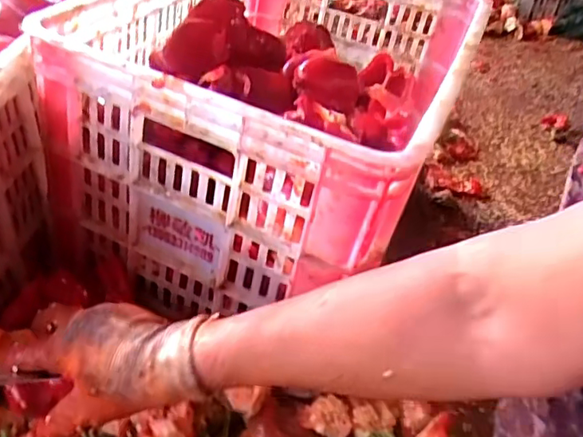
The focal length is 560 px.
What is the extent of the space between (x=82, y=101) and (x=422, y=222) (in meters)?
0.595

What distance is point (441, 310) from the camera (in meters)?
0.325

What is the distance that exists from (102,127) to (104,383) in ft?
0.755

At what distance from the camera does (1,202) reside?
1.775 feet

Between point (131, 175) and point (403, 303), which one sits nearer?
point (403, 303)

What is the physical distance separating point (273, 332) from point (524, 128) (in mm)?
1106

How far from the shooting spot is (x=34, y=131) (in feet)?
1.892

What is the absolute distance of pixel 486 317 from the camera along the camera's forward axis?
0.319 metres

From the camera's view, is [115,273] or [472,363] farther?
[115,273]

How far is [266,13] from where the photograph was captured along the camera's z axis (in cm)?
103.1

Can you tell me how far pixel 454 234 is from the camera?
904mm

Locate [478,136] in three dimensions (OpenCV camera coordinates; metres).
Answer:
(0.386, -0.171, 1.201)

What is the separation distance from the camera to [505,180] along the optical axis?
1.062m

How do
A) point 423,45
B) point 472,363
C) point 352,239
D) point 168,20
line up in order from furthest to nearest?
point 423,45 → point 168,20 → point 352,239 → point 472,363

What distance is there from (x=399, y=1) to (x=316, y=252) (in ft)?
1.895

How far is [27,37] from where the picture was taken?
452 mm

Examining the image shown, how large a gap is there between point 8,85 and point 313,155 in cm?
31.5

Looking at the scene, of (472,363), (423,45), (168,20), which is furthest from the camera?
(423,45)

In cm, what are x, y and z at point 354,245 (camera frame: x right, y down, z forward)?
(4.9, 2.1, 45.5)

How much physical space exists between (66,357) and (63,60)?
0.798 feet

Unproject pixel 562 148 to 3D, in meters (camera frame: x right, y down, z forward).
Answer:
(0.560, -0.147, 1.220)

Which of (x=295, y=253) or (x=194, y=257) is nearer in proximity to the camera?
(x=295, y=253)

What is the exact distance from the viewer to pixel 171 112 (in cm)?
44.4
